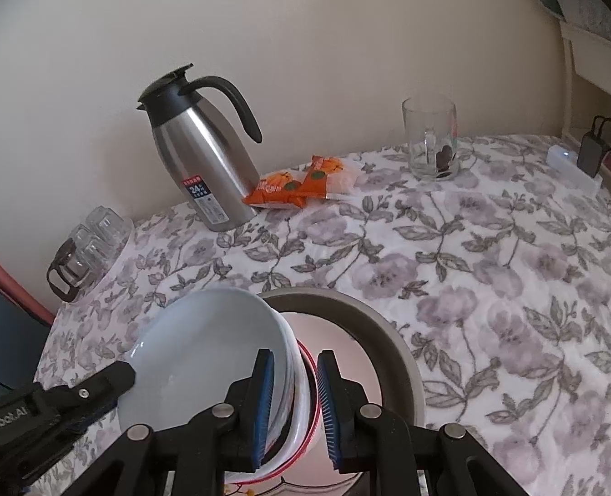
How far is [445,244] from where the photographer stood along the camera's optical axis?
308mm

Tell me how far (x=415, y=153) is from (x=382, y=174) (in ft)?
0.225

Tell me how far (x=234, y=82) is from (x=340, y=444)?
540 millimetres

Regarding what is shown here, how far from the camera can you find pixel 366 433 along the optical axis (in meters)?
0.066

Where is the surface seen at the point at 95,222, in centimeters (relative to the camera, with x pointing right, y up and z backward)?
(-49.6, 7.8, -52.9)

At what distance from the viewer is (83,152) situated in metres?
0.500

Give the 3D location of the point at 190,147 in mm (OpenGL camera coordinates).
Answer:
(-163, 150, -364)

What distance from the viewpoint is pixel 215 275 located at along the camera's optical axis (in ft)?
1.304

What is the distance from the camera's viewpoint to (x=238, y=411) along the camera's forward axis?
73mm

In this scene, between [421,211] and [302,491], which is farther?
[421,211]

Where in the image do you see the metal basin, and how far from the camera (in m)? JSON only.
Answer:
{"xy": [400, 359], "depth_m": 0.183}

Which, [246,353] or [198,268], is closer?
[246,353]

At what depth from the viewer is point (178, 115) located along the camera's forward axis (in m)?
0.335

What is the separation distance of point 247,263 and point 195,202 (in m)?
0.141

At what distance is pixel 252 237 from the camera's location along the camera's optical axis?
0.428 m

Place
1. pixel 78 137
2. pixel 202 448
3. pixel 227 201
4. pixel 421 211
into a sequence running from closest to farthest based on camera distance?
pixel 202 448
pixel 421 211
pixel 227 201
pixel 78 137

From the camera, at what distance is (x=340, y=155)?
540mm

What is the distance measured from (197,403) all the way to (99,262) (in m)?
0.539
